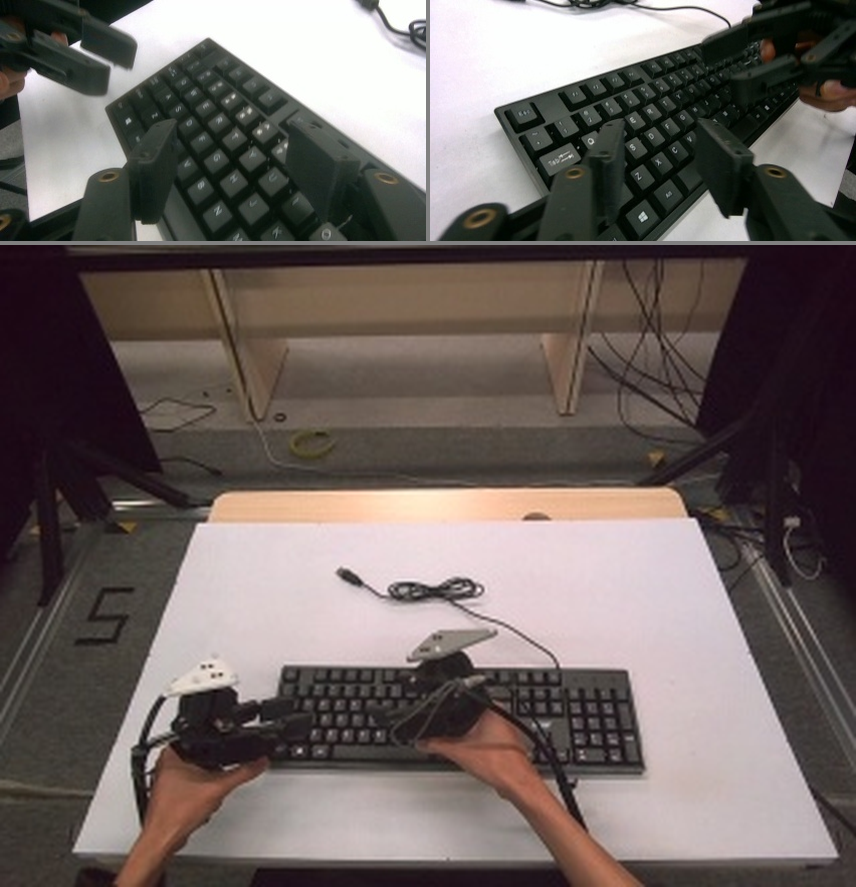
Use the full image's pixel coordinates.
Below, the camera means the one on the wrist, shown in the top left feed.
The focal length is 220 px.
(1) Tell me if point x=241, y=50 is farther away than the keys near x=221, y=95.
Solution: yes
(2) What's the camera's distance to point x=400, y=81?
Solution: around 6.7 inches
(3) From the camera, how far is point x=313, y=226?
Solution: around 4.4 inches
(4) Point x=189, y=20 — depth?
Solution: around 11.5 inches
(5) Give me the direct distance from the keys near x=221, y=95 to point x=313, y=226.
Solution: around 4.3 inches
(6) What's the 3D distance point x=16, y=24 to point x=284, y=44?
Solution: around 8.9 inches
(7) Estimate how far from the lens point x=22, y=109 is.
Solution: around 10.4 inches
(8) Depth of point x=284, y=44 from the viewer?
Solution: around 8.8 inches
